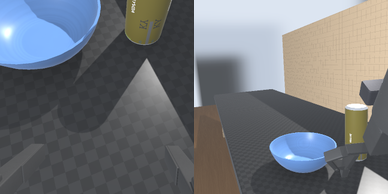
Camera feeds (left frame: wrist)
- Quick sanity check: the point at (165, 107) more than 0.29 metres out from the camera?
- No
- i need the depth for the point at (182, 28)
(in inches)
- About 9.7 inches from the camera.
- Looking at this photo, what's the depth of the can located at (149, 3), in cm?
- That's 17.8 centimetres.
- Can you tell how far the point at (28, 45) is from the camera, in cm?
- Roughly 24.8 centimetres.
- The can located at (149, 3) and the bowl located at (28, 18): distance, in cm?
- Approximately 17.7 centimetres.
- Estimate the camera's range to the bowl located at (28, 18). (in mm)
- It's about 265 millimetres away.
